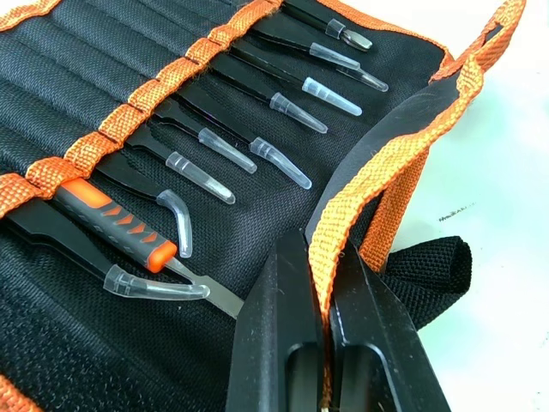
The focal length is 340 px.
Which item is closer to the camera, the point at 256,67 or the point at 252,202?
the point at 252,202

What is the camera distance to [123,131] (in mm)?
119

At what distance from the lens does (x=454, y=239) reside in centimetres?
10.1

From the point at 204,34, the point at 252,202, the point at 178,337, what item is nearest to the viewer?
the point at 178,337

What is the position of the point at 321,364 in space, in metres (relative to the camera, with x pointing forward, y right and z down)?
(0.058, 0.008, 0.027)

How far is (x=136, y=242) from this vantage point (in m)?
0.098

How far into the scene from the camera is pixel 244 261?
10.6cm

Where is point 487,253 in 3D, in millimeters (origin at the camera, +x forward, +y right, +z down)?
(126, 80, 18)

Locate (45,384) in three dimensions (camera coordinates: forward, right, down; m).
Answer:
(0.078, -0.053, 0.042)

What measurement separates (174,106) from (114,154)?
0.031 meters

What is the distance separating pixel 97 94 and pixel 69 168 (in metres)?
0.036

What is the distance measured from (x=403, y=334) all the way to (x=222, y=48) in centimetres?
13.8

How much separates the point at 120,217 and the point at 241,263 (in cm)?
3.9

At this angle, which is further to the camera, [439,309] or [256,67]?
[256,67]

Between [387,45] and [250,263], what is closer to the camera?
[250,263]

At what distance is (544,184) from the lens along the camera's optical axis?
148 mm

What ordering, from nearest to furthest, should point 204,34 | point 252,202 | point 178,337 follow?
point 178,337
point 252,202
point 204,34

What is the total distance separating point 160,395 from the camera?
3.25 inches

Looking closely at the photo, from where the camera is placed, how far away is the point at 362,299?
0.206 ft

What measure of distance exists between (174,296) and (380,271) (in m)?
0.062

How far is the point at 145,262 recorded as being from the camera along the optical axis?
97 mm

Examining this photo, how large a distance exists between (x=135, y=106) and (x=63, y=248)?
0.059 metres

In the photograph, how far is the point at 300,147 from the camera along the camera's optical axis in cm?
13.7
